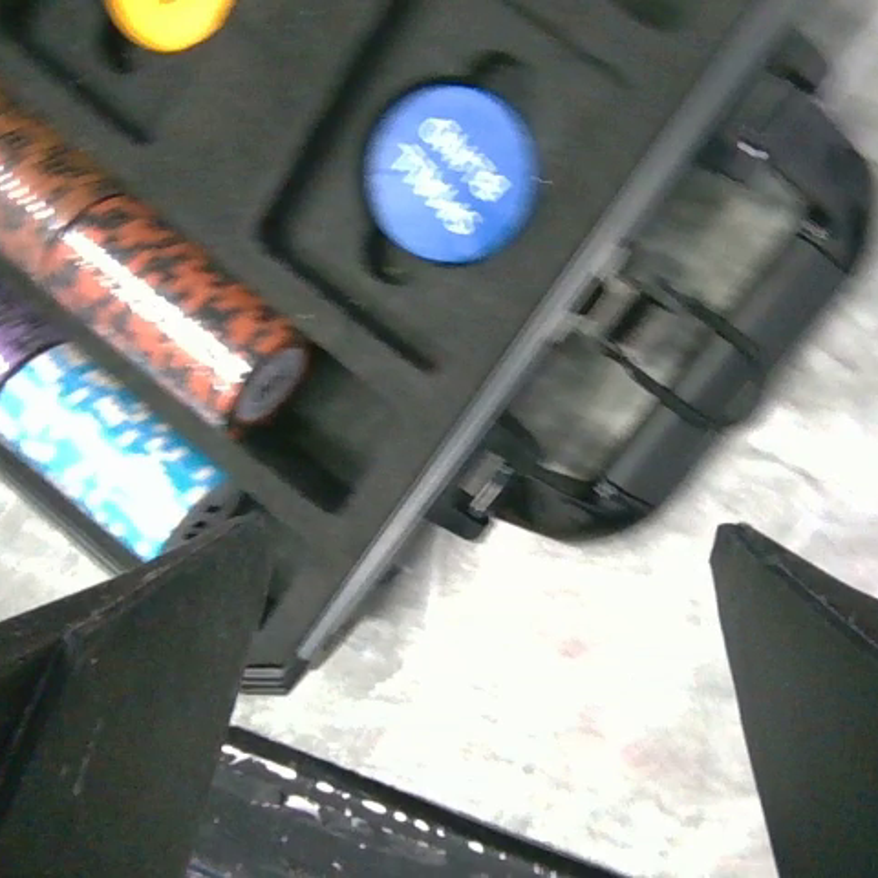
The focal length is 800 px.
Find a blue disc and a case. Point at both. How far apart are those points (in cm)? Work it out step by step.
Blue disc: pixel (452, 165), depth: about 22.0 cm
Case: pixel (655, 86), depth: about 19.0 cm
Difference in the image plane: about 5.2 cm
Depth difference = 22.0 - 19.0 = 3.0 cm
Distance = sqrt(difference in the image plane^2 + depth difference^2) = sqrt(5.2^2 + 3.0^2) = 6.0 cm
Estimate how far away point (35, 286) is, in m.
0.244
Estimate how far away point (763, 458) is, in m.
0.251
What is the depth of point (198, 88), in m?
0.218
